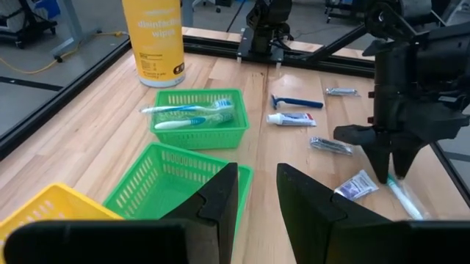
If you push the handle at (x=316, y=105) toward the centre of the photo, on which side of it are you, left or right? Answer: right
In photo terms, if a rope tied to the handle is pulled rightwards, does the handle move away from the centre or toward the centre? Answer: away from the centre
